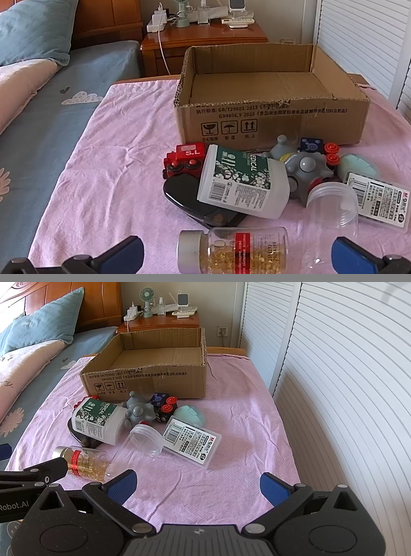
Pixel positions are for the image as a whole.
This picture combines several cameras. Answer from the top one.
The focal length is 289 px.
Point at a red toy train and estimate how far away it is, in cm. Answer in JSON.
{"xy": [183, 160], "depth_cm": 32.8}
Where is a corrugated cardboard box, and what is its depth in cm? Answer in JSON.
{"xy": [272, 112], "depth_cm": 33.7}
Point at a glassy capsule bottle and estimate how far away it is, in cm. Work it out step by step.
Location: (238, 253)
Edges: (177, 254), (286, 253)
Span in pixels = sqrt((286 - 177)^2 + (254 - 253)^2) = 109 px
Real span ≈ 8.9 cm
Depth = focal length * real span / span in pixels = 289 * 8.9 / 109 = 23.6 cm
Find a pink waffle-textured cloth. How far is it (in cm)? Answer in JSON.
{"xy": [118, 158], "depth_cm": 37.1}
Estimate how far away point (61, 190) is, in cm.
32.6
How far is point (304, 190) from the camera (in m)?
0.30
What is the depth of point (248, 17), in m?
1.11
